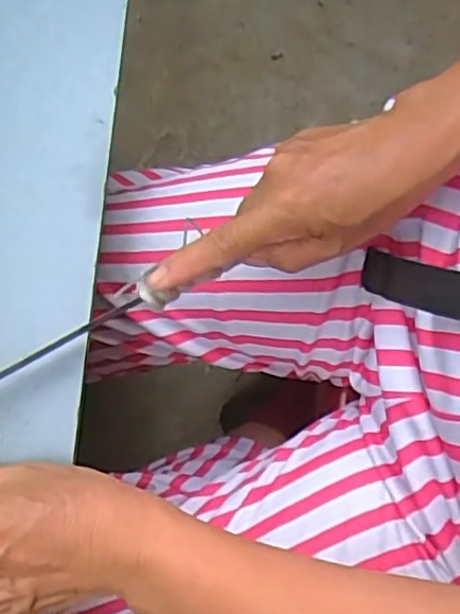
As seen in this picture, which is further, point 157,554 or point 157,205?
point 157,205

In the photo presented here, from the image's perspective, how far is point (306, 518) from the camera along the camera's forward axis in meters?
0.410

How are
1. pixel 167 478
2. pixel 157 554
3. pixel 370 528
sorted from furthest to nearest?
1. pixel 167 478
2. pixel 370 528
3. pixel 157 554

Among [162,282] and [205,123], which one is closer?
[162,282]

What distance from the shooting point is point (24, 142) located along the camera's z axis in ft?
1.309

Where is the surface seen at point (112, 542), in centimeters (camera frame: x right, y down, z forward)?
(-5.3, 10.4, 31.1)

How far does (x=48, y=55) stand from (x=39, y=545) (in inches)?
11.31

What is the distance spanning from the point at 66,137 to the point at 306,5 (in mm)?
791

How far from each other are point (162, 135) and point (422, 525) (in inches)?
29.11

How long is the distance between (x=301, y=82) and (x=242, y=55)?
0.380 feet

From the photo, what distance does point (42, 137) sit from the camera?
396 millimetres

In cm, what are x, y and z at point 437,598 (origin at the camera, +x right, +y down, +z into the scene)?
(8.6, 11.9, 29.4)

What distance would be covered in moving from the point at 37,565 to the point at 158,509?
5.8 cm

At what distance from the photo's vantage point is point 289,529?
1.346ft

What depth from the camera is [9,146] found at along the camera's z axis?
40.0 centimetres

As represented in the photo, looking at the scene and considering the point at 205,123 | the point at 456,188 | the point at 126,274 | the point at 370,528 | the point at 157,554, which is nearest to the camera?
the point at 157,554

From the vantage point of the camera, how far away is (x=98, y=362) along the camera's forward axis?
49.3 cm

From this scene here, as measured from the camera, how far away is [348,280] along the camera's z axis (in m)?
0.413

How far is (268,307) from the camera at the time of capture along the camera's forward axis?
43.4 cm

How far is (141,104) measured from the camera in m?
0.979

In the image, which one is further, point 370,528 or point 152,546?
point 370,528

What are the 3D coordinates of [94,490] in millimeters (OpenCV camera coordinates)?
(-64, 85, 322)
